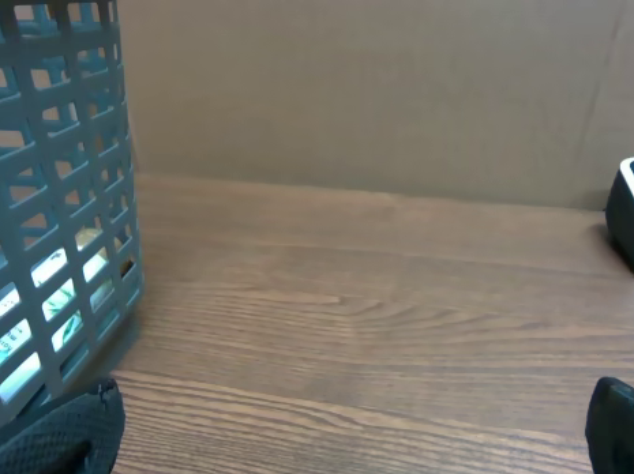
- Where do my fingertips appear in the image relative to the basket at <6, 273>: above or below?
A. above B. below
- B
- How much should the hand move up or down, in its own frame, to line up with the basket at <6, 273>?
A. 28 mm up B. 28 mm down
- B
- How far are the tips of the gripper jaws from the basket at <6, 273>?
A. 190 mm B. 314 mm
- A
